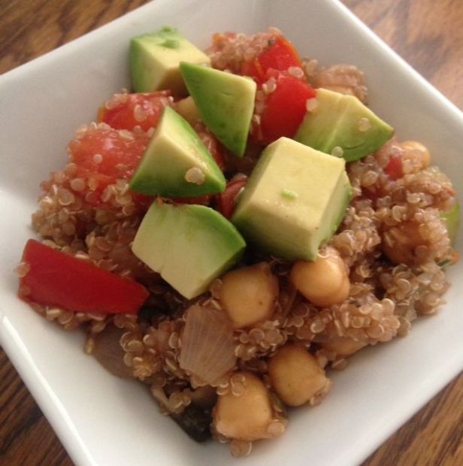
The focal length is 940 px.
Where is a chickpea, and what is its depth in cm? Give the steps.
Location: (244, 411)
Edges: (228, 437), (263, 383)
Apparent span = √((263 − 228)² + (437 − 383)²) = 64 px
Actual span ≈ 1.2 cm
Distance = focal length × actual span ÷ apparent span = 940 × 1.2 ÷ 64 = 17.6 cm
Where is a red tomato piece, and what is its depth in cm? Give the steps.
Location: (77, 283)
Edges: (22, 261), (141, 303)
Apparent span = √((141 − 22)² + (303 − 261)²) = 126 px
Actual span ≈ 2.6 cm
Distance = focal length × actual span ÷ apparent span = 940 × 2.6 ÷ 126 = 19.4 cm
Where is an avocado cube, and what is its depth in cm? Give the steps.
Location: (293, 201)
Edges: (263, 249), (322, 152)
Apparent span = √((322 − 263)² + (249 − 152)²) = 114 px
Actual span ≈ 2.2 cm
Distance = focal length × actual span ÷ apparent span = 940 × 2.2 ÷ 114 = 18.1 cm
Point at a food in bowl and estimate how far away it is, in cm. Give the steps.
Location: (239, 230)
Edges: (19, 275), (452, 188)
Apparent span = √((452 − 19)² + (275 − 188)²) = 442 px
Actual span ≈ 9.0 cm
Distance = focal length × actual span ÷ apparent span = 940 × 9.0 ÷ 442 = 19.1 cm
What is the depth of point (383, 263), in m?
0.20
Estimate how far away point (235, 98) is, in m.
0.20
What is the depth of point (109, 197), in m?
0.19
